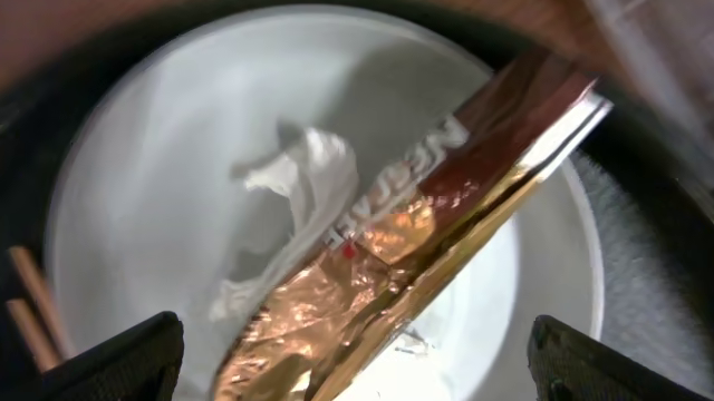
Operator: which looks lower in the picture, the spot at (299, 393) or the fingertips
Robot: the spot at (299, 393)
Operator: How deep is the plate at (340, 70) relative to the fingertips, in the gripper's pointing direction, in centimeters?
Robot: 6.1
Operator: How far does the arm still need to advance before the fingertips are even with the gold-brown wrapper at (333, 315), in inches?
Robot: 0.3
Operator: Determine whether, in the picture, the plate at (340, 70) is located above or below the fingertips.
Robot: above
